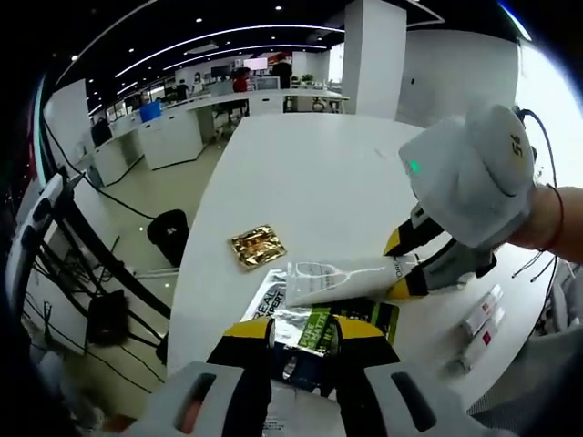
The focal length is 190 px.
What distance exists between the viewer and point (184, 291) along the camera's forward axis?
198 millimetres

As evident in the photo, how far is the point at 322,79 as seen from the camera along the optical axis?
405.0 centimetres

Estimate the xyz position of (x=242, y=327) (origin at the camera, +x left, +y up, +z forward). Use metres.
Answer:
(0.030, -0.051, 0.089)

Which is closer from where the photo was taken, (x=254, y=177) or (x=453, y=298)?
(x=453, y=298)

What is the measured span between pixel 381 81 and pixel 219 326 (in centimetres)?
304.0

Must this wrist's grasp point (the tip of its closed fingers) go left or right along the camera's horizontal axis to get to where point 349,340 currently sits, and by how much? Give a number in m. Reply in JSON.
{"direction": "right", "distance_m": 0.025}

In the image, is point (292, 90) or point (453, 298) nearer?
point (453, 298)

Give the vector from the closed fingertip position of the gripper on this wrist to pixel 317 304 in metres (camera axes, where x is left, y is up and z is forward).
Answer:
(-0.021, -0.029, 0.070)

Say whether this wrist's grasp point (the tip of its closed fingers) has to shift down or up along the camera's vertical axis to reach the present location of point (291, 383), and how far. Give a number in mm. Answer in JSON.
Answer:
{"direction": "down", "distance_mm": 87}

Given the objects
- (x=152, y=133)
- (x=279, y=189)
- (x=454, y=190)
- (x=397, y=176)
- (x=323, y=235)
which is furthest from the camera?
(x=152, y=133)

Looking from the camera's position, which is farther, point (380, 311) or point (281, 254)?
point (281, 254)

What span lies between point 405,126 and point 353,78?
1.896 meters

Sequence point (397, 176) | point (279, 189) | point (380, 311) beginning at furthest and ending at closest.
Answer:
point (397, 176), point (279, 189), point (380, 311)

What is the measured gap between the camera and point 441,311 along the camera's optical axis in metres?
0.179

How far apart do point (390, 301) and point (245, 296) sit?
0.167 m

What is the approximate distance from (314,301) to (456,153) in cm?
17.8

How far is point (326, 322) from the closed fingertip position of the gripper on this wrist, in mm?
76

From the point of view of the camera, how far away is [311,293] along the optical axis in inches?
7.50

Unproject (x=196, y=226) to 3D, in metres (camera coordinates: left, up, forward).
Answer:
(0.168, 0.006, 0.279)

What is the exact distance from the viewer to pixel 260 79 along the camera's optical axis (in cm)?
256.7

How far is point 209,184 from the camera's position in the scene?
1.203 ft

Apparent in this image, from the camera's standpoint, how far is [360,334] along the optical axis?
0.080 meters

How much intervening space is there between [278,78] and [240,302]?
360.7cm

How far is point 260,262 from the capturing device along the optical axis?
9.19 inches

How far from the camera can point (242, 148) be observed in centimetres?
50.4

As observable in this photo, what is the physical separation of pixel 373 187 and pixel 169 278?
128.6cm

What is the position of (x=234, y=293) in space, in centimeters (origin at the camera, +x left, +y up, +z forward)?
(7.6, -7.3, 20.3)
